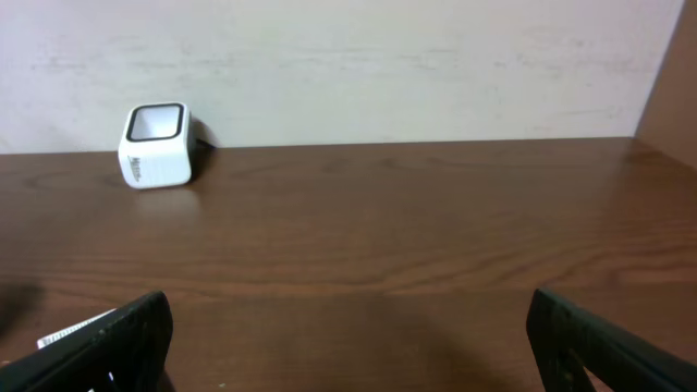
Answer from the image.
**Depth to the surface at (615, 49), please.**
Somewhere near 52.9 cm.

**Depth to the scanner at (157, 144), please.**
Somewhere near 46.1 cm.

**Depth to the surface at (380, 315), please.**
Somewhere near 29.7 cm.

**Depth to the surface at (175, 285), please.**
Somewhere near 33.1 cm.

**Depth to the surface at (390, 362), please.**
Somewhere near 26.0 cm.

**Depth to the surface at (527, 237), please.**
Somewhere near 37.8 cm.

